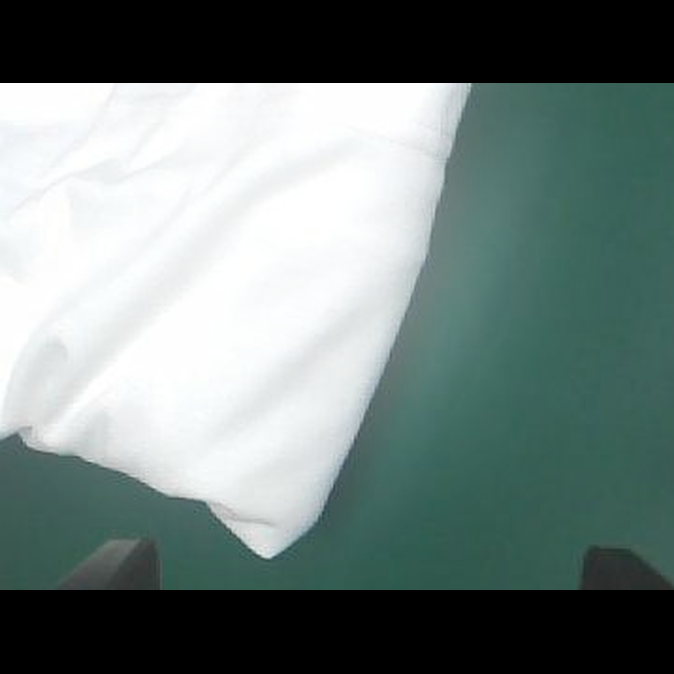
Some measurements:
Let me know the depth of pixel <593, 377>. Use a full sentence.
Measured from the camera, pixel <593, 377> is 9 in away.
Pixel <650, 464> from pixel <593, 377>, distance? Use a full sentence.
The segment joining pixel <650, 464> and pixel <593, 377> has a length of 1 in.
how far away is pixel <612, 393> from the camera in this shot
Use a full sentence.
The camera is separated from pixel <612, 393> by 9 in.
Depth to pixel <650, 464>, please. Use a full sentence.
From the viewpoint of this photo, pixel <650, 464> is 9 in away.
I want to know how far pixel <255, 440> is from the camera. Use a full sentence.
The z-distance from the camera to pixel <255, 440> is 10 in.
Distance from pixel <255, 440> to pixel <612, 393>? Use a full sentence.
The distance of pixel <612, 393> from pixel <255, 440> is about 4 in.
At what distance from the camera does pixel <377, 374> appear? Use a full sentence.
Relative to the camera, pixel <377, 374> sits at a depth of 10 in.
